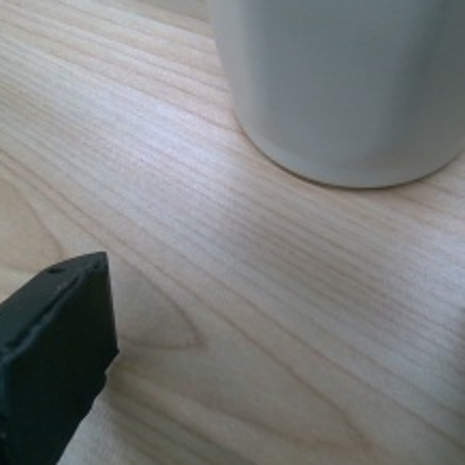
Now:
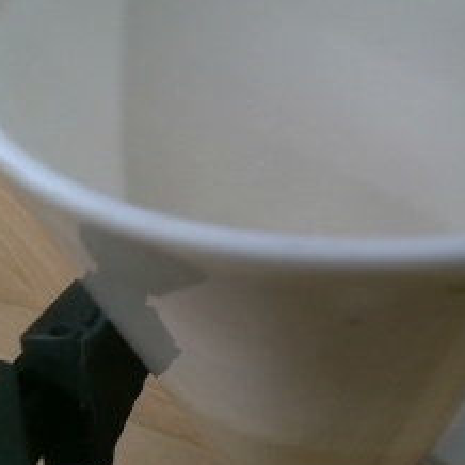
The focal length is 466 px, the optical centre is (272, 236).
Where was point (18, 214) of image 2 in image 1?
out of view
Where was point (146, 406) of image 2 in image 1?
out of view
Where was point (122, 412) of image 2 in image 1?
on the gripper
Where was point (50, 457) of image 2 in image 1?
on the gripper
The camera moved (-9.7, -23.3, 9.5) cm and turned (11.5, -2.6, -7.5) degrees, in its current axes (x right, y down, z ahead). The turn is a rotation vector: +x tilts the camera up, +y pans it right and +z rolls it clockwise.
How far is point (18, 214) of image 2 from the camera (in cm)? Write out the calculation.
Match in image 1: out of view, so can't triangulate
Depth: about 23.2 cm
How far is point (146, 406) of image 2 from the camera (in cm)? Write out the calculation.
Match in image 1: out of view, so can't triangulate
Depth: about 17.2 cm
